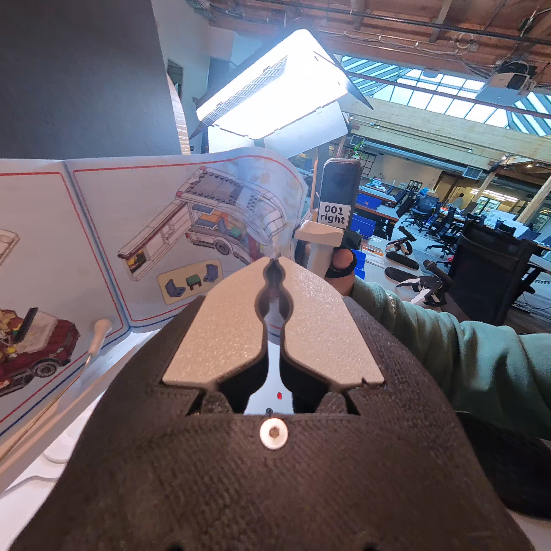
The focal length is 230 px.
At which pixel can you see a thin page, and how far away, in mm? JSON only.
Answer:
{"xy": [262, 190], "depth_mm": 167}

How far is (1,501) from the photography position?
0.651 ft

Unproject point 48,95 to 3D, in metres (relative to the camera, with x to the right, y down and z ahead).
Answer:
(-0.127, -0.101, 0.130)

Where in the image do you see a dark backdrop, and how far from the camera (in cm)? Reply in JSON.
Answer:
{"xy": [74, 74], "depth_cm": 14.3}

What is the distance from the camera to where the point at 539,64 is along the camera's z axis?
340.6 cm

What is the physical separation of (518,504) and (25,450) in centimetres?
52.4

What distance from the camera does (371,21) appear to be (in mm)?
3871

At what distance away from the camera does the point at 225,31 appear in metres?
4.638

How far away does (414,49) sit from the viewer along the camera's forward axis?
3.852 meters

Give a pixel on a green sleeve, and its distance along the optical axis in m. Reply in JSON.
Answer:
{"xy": [447, 343], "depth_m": 0.355}

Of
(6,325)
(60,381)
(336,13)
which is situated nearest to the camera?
(6,325)

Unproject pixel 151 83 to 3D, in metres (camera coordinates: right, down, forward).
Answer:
(-0.111, -0.171, 0.206)

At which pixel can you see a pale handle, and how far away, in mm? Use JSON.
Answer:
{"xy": [98, 331], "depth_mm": 154}

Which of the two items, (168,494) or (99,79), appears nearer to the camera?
(168,494)

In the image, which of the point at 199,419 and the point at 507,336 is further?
the point at 507,336

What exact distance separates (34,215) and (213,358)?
13.3 cm

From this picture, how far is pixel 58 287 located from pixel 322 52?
483 millimetres

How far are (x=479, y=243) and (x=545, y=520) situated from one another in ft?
3.268

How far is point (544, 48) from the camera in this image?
3.263m

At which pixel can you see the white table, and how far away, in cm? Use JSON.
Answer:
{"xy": [36, 492], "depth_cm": 20.8}

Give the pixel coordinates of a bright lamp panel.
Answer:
(274, 86)

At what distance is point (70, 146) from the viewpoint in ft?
0.464

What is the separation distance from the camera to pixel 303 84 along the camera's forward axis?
0.442 metres
